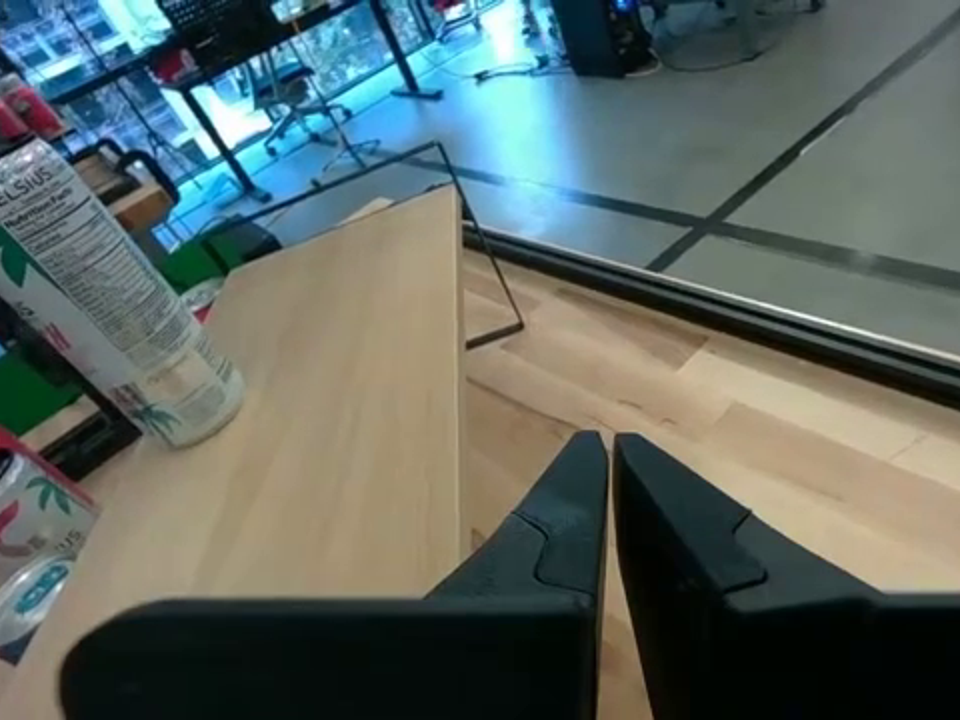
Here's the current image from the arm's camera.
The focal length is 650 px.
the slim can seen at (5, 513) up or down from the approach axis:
down
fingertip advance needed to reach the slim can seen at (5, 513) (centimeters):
18.4
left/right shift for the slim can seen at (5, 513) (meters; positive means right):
-0.295
